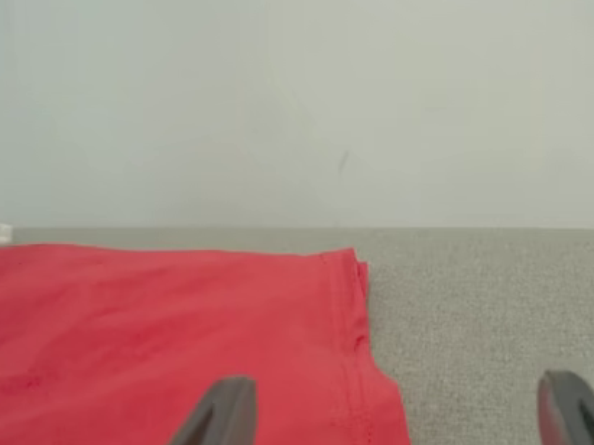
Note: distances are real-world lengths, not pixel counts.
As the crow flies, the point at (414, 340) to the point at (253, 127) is 0.371 m.
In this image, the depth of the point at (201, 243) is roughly 0.461 m.
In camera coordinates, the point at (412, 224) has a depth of 0.630 m.
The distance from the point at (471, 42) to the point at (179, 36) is 0.235 m.
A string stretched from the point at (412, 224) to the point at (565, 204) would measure 0.133 m.
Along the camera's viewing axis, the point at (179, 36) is 0.635 m out.
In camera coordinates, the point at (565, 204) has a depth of 0.587 m.
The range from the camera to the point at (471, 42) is 0.573 m.
